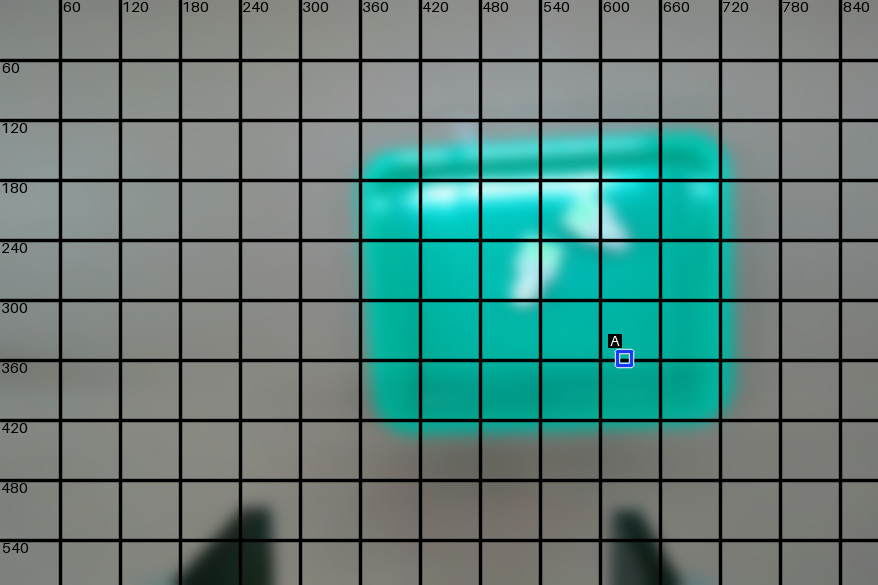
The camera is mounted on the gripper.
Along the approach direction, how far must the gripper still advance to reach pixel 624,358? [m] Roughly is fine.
approx. 0.39 meters

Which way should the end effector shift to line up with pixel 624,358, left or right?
right

